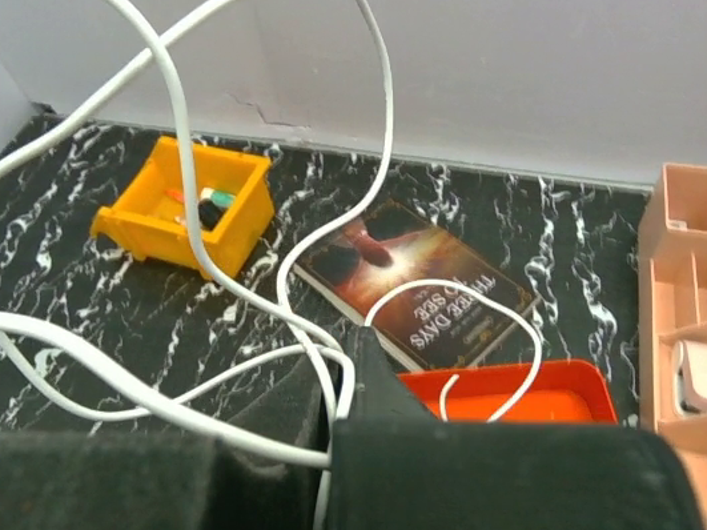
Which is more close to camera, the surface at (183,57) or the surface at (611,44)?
The surface at (611,44)
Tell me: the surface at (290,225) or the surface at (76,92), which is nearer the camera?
The surface at (290,225)
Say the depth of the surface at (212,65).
About 72.0 cm
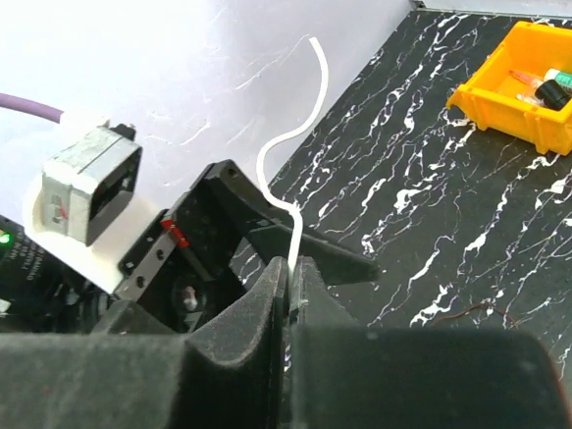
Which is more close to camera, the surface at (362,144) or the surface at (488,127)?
The surface at (488,127)
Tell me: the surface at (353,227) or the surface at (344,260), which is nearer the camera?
The surface at (344,260)
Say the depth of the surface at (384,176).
About 62.2 cm
